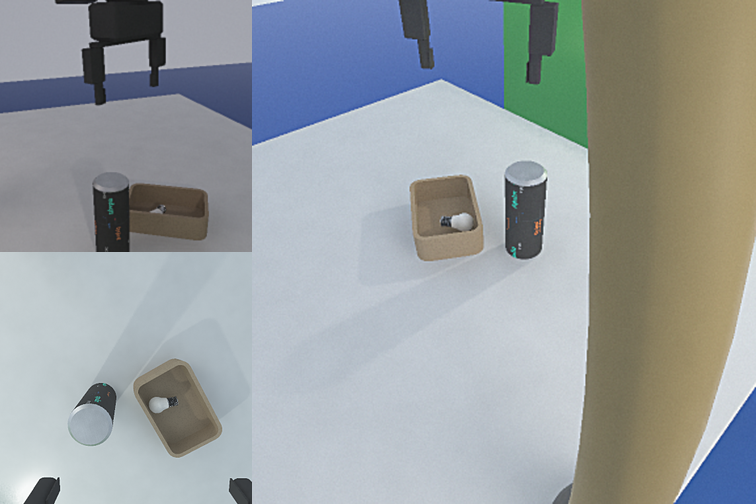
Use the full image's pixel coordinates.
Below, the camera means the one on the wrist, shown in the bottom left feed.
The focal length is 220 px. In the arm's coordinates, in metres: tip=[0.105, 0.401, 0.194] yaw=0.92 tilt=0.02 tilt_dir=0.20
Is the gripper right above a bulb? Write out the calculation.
Bulb: at (162, 403)
Spot straight below the gripper: (131, 392)
Offset right in the picture ~ 0.050 m
Offset up in the picture ~ -0.013 m
Picture right, in the arm's axes = (cos(yaw), sin(yaw)) = (cos(0.92), sin(0.92)) = (0.606, 0.796)
Picture up, in the arm's axes = (-sin(yaw), cos(yaw)) = (-0.796, 0.606)
Move = offset right * picture right + offset up * picture up = 0.050 * (0.606, 0.796) + (-0.013) * (-0.796, 0.606) = (0.041, 0.032) m
Goal = tip + move = (0.105, 0.401) + (0.041, 0.032) = (0.146, 0.433) m
Length of the move = sqrt(0.041**2 + 0.032**2) = 0.052 m
Lined up (within 0.02 m)? 0.052 >= 0.02, so no
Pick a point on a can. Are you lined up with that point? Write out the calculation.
Can: at (93, 415)
Spot straight below the gripper: (131, 392)
Offset right in the picture ~ -0.047 m
Offset up in the picture ~ 0.004 m
Picture right, in the arm's axes = (cos(yaw), sin(yaw)) = (cos(0.92), sin(0.92)) = (0.606, 0.796)
Picture up, in the arm's axes = (-sin(yaw), cos(yaw)) = (-0.796, 0.606)
Move = offset right * picture right + offset up * picture up = -0.047 * (0.606, 0.796) + 0.004 * (-0.796, 0.606) = (-0.032, -0.035) m
Goal = tip + move = (0.105, 0.401) + (-0.032, -0.035) = (0.073, 0.366) m
Length of the move = sqrt((-0.032)**2 + (-0.035)**2) = 0.047 m
Lined up (within 0.02 m)? 0.047 >= 0.02, so no
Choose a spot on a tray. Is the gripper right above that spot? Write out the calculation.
Tray: at (184, 418)
Spot straight below the gripper: (131, 392)
Offset right in the picture ~ 0.095 m
Offset up in the picture ~ -0.049 m
Picture right, in the arm's axes = (cos(yaw), sin(yaw)) = (cos(0.92), sin(0.92)) = (0.606, 0.796)
Picture up, in the arm's axes = (-sin(yaw), cos(yaw)) = (-0.796, 0.606)
Move = offset right * picture right + offset up * picture up = 0.095 * (0.606, 0.796) + (-0.049) * (-0.796, 0.606) = (0.097, 0.046) m
Goal = tip + move = (0.105, 0.401) + (0.097, 0.046) = (0.202, 0.447) m
Length of the move = sqrt(0.097**2 + 0.046**2) = 0.107 m
Lined up (within 0.02 m)? 0.107 >= 0.02, so no
